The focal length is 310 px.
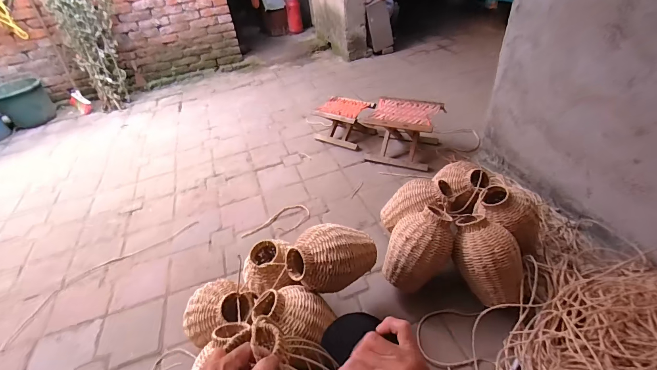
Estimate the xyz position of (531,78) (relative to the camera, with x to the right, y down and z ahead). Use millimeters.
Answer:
(756, -396, 1171)

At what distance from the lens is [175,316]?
1.03 m

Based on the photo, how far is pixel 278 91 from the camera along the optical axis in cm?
249.1

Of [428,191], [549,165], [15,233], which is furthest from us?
[15,233]

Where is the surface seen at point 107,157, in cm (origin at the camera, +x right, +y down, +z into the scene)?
(-141.4, -17.9, 200.4)

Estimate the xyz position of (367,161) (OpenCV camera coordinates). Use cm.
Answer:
(20.3, -12.4, 164.6)

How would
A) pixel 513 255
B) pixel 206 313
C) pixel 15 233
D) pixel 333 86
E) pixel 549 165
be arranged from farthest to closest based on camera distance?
pixel 333 86 → pixel 15 233 → pixel 549 165 → pixel 513 255 → pixel 206 313

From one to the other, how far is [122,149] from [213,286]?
1.67m

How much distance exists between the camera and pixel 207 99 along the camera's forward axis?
8.442 ft

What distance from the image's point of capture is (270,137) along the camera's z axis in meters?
1.96

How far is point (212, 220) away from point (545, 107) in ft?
4.67

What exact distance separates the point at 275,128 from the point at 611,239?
1725 millimetres

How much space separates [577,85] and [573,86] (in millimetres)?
12

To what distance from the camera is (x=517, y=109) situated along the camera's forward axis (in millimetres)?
1274

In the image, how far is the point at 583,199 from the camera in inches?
44.80

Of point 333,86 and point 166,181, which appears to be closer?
point 166,181

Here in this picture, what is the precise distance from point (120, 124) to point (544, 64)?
2623mm

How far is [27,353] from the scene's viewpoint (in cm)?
100.1

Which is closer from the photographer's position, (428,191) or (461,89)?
(428,191)

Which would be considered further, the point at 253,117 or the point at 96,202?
the point at 253,117

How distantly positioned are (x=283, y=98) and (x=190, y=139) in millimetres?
758

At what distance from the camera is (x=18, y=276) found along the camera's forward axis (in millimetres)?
1260

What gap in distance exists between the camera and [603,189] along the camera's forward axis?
3.497 feet
